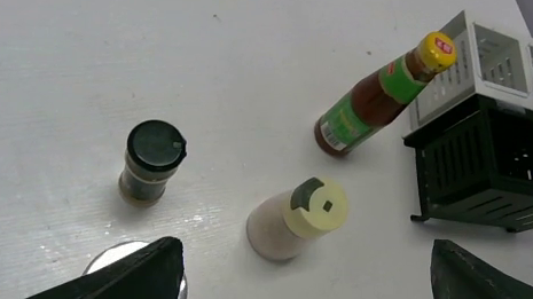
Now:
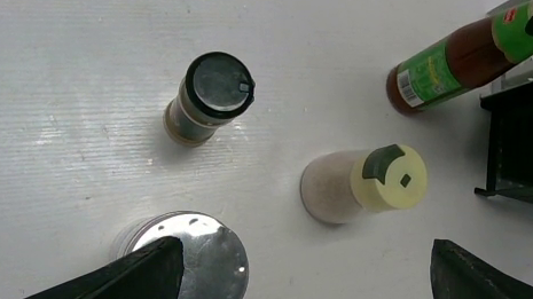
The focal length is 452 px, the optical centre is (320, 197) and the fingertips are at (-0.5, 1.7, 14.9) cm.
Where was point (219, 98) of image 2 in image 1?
[156, 156]
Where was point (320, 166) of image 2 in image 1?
[261, 211]
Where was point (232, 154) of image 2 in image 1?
[182, 209]
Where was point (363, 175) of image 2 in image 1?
[291, 207]
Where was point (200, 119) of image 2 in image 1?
[145, 177]
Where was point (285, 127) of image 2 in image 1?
[228, 182]
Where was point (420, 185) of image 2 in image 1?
[341, 209]
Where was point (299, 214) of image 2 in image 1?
[249, 256]
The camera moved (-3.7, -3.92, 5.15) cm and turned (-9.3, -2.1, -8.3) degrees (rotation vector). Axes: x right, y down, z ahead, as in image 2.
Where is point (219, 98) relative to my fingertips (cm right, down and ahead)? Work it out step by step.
Match in image 1: (156, 156)
Lens distortion: small
Corrected for the turn = (156, 156) rotated by (9.3, 2.1, 8.3) degrees = (183, 59)
Disparity in y = 59 − 98 = -39 px
Pixels from centre = 59 − 197 = -138 px
Depth = (focal length × move down − pixels from centre × move ahead) / disparity = (452 × (-3.92) − (-138) × 5.15) / (-39) = (-1771.84 − (-710.7)) / (-39) = -1061.14 / (-39) = 27.2 cm
Right of the camera = (x − centre x) × depth / focal length = (219 − 320) × 27.2 / 452 = -6.1 cm
Down from the camera = (y − centre y) × depth / focal length = (98 − 197) × 27.2 / 452 = -6.0 cm
From the fingertips = (right, down, depth) − fingertips = (-6.1, -6.0, 27.2) − (-0.5, 1.7, 14.9) = (-5.6, -7.7, 12.3) cm
If I closed now, would that point be between the fingertips? no
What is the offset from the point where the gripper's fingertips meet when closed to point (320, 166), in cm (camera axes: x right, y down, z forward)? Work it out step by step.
Match in image 1: (261, 211)
Lens distortion: small
Corrected for the turn = (261, 211) rotated by (9.3, 2.1, 8.3) degrees = (281, 130)
Disparity in x = 281 − 320 = -39 px
Pixels from centre = 281 − 320 = -39 px
Depth = (focal length × move right − pixels from centre × move ahead) / disparity = (452 × (-3.7) − (-39) × 5.15) / (-39) = (-1672.4 − (-200.85)) / (-39) = -1471.55 / (-39) = 37.7 cm
Right of the camera = (x − centre x) × depth / focal length = (320 − 320) × 37.7 / 452 = 0.0 cm
Down from the camera = (y − centre y) × depth / focal length = (166 − 197) × 37.7 / 452 = -2.6 cm
From the fingertips = (right, down, depth) − fingertips = (0.0, -2.6, 37.7) − (-0.5, 1.7, 14.9) = (0.5, -4.3, 22.8) cm
If I closed now, would that point be between the fingertips? no
